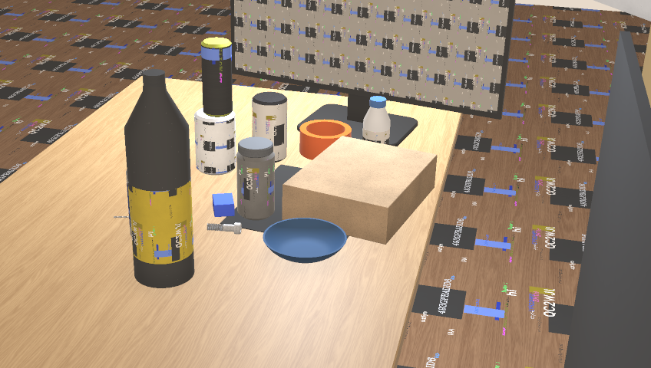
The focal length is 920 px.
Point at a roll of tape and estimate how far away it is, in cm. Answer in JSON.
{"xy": [317, 135], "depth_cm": 174.8}
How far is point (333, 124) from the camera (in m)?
1.813
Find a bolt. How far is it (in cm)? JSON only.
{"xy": [226, 228], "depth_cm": 147.6}
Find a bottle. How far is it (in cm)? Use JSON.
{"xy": [160, 187], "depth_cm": 126.1}
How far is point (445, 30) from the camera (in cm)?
175.8
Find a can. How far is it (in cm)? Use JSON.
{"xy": [215, 143], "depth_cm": 165.6}
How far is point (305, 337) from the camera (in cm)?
122.6
